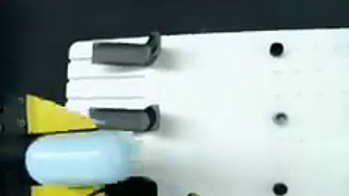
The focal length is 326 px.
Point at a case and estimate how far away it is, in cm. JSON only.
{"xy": [83, 157], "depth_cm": 12.8}
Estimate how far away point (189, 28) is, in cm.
31.0
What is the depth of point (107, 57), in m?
0.291
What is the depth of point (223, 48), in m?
0.288
